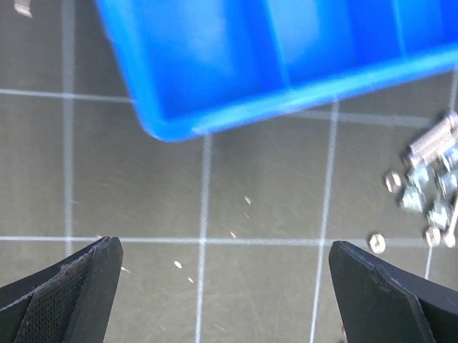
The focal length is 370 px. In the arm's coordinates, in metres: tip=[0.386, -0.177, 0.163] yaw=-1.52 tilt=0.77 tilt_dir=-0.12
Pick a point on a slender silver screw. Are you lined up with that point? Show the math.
Slender silver screw: pixel (450, 235)
Where the gripper would land, going straight down: (194, 206)
Gap right in the picture: about 0.237 m
Gap up in the picture: about -0.031 m
Picture right, in the arm's axes = (cos(yaw), sin(yaw)) = (cos(-1.52), sin(-1.52)) = (0.051, -0.999)
Picture up, in the arm's axes = (-sin(yaw), cos(yaw)) = (0.999, 0.051)
Move = gap right * picture right + gap up * picture up = 0.237 * (0.051, -0.999) + (-0.031) * (0.999, 0.051) = (-0.019, -0.238) m
Target = tip + move = (0.386, -0.177) + (-0.019, -0.238) = (0.367, -0.415) m
Distance to move = sqrt((-0.019)^2 + (-0.238)^2) = 0.239 m
Lined up (within 0.02 m)? 0.239 >= 0.02, so no
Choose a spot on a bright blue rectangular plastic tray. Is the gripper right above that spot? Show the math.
Bright blue rectangular plastic tray: pixel (216, 55)
Where the gripper would land, going straight down: (194, 206)
Gap right in the picture: about 0.017 m
Gap up in the picture: about 0.116 m
Picture right, in the arm's axes = (cos(yaw), sin(yaw)) = (cos(-1.52), sin(-1.52)) = (0.051, -0.999)
Picture up, in the arm's axes = (-sin(yaw), cos(yaw)) = (0.999, 0.051)
Move = gap right * picture right + gap up * picture up = 0.017 * (0.051, -0.999) + 0.116 * (0.999, 0.051) = (0.117, -0.011) m
Target = tip + move = (0.386, -0.177) + (0.117, -0.011) = (0.503, -0.188) m
Distance to move = sqrt(0.117^2 + (-0.011)^2) = 0.118 m
Lined up (within 0.02 m)? 0.118 >= 0.02, so no
